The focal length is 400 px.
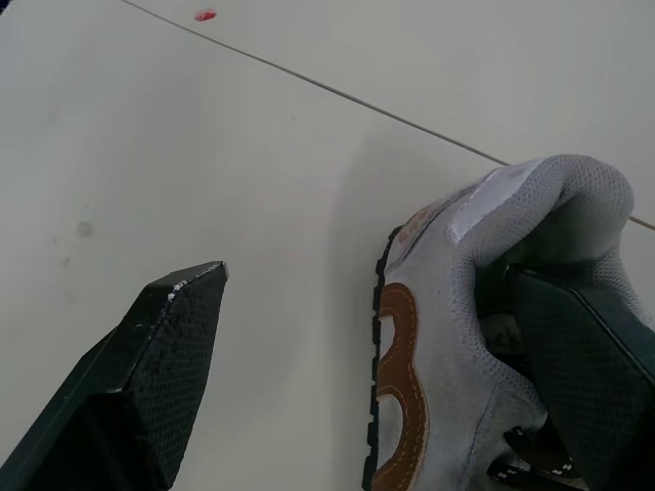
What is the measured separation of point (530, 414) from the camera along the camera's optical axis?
0.081 metres

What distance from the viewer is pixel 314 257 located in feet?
0.515

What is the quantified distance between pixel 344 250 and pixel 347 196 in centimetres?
2.3

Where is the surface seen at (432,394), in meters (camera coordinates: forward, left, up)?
(0.093, -0.024, -0.035)

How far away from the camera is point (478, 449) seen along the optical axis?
8.4 centimetres

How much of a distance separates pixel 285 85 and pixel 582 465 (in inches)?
6.83

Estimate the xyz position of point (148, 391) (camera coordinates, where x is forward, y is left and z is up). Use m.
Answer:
(0.062, 0.028, -0.023)

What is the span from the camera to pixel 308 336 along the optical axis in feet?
0.476

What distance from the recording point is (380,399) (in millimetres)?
114

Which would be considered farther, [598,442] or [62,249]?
[62,249]

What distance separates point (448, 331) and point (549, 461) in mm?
31

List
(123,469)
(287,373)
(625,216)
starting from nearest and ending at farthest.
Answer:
(123,469)
(625,216)
(287,373)

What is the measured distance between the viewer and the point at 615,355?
0.205ft

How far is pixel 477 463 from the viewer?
84 mm

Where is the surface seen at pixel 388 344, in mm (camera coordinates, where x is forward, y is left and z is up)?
(115, -17, -28)

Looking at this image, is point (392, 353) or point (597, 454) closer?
point (597, 454)

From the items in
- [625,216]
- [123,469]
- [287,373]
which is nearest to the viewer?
[123,469]

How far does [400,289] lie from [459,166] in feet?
0.279

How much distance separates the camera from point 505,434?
3.19 inches

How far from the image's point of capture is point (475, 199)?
0.095m

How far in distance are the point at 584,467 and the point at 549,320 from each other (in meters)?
0.027

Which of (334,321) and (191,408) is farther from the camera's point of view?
(334,321)

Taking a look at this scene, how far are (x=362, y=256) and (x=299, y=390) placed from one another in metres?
0.055
